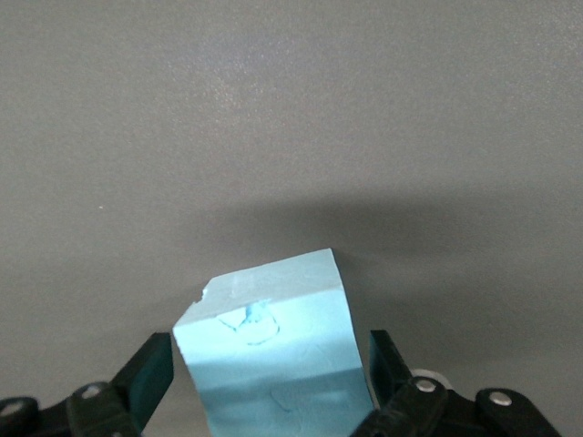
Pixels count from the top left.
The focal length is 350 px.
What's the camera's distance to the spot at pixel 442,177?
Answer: approximately 16.3cm
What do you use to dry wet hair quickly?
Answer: A hair dryer
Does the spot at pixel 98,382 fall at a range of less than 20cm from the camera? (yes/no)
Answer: yes
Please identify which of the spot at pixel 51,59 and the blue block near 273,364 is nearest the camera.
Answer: the blue block near 273,364
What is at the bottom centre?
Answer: A worn light blue block
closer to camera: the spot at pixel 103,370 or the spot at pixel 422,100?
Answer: the spot at pixel 422,100
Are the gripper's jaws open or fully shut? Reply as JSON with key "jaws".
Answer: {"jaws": "open"}
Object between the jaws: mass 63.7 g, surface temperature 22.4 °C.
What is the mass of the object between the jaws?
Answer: 63.7 g
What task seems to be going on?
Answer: A gripper seems to be grasping a light blue block.
